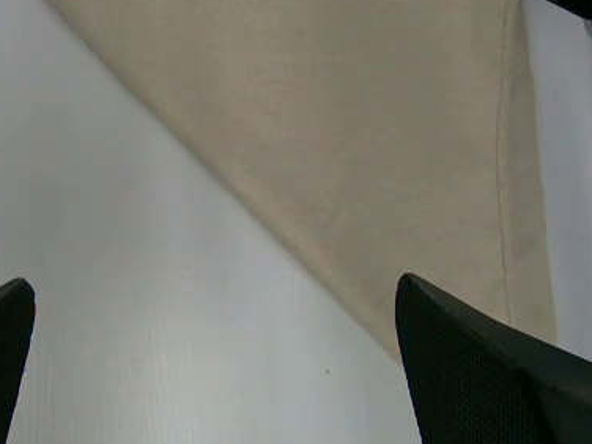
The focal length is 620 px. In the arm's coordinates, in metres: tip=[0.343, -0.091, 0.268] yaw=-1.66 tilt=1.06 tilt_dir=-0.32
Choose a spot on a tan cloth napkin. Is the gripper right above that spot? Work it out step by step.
Tan cloth napkin: at (334, 60)
Spot straight below the gripper: (58, 287)
Offset right in the image: about 0.203 m
Offset up in the image: about 0.175 m
Image right, in the arm's axes = (cos(yaw), sin(yaw)) = (cos(-1.66), sin(-1.66)) = (-0.089, -0.996)
Image up, in the arm's axes = (-sin(yaw), cos(yaw)) = (0.996, -0.089)
Move = offset right * image right + offset up * image up = 0.203 * (-0.089, -0.996) + 0.175 * (0.996, -0.089) = (0.156, -0.218) m
New position = tip + move = (0.343, -0.091) + (0.156, -0.218) = (0.499, -0.309) m
Distance to move = sqrt(0.156^2 + (-0.218)^2) = 0.268 m
Lined up (within 0.02 m)? 0.268 >= 0.02, so no
